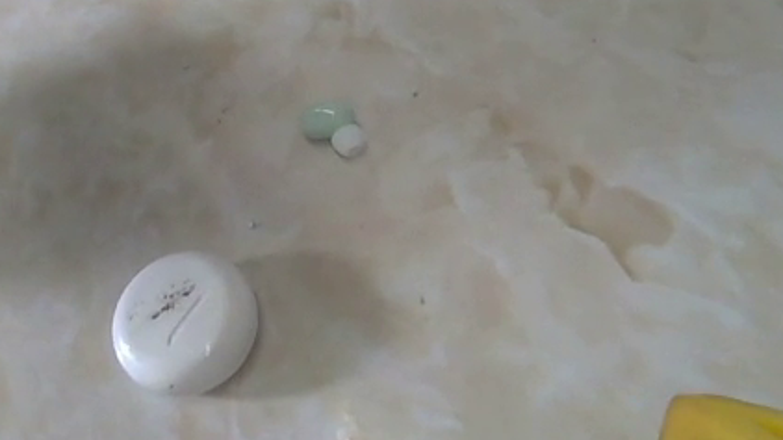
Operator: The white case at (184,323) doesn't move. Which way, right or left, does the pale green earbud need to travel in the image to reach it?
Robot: left
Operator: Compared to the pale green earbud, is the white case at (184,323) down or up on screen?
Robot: down
